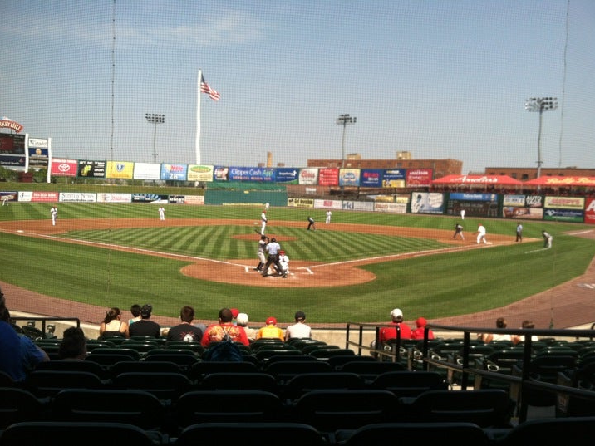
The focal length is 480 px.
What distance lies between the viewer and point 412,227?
36968 millimetres

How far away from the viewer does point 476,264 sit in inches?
837

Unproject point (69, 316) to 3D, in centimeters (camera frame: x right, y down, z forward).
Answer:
(-570, 232, 1204)

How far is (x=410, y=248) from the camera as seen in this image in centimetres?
2523

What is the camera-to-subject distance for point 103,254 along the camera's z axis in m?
19.8

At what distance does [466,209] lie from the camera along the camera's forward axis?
154 feet

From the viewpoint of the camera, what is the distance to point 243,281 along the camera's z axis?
16.5 metres

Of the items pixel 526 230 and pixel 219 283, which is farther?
pixel 526 230

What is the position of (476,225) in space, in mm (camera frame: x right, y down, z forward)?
(14883, 206, 40062)

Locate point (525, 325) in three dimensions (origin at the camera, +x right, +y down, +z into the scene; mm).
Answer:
(3712, 1663, 7844)

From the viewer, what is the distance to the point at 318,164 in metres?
63.3

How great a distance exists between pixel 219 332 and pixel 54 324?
5824 millimetres

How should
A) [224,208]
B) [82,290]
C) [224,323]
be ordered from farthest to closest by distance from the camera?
[224,208] → [82,290] → [224,323]

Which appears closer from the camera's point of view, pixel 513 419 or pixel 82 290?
pixel 513 419

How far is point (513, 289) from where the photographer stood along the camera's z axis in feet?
55.1

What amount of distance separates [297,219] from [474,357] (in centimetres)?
3531

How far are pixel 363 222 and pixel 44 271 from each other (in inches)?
1100

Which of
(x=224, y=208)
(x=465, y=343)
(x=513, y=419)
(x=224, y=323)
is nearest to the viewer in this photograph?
(x=513, y=419)

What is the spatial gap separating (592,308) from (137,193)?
41.9 metres

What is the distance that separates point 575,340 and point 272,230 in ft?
74.4

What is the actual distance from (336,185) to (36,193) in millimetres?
30167

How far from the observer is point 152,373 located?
3.09 meters

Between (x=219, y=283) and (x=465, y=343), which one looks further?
(x=219, y=283)
